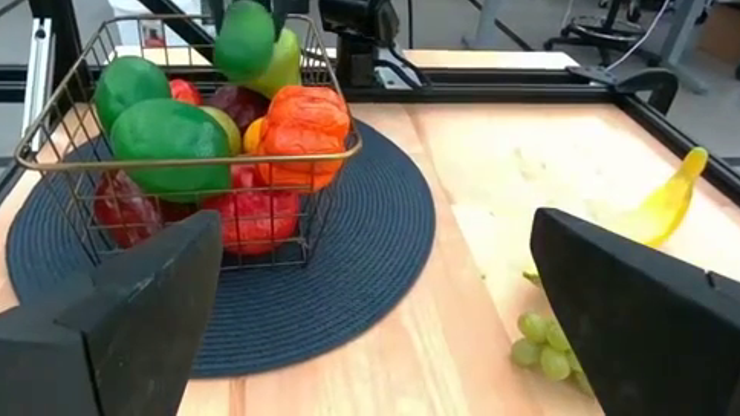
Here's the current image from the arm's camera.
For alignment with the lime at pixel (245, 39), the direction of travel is left.
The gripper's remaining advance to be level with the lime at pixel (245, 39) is 30 centimetres.
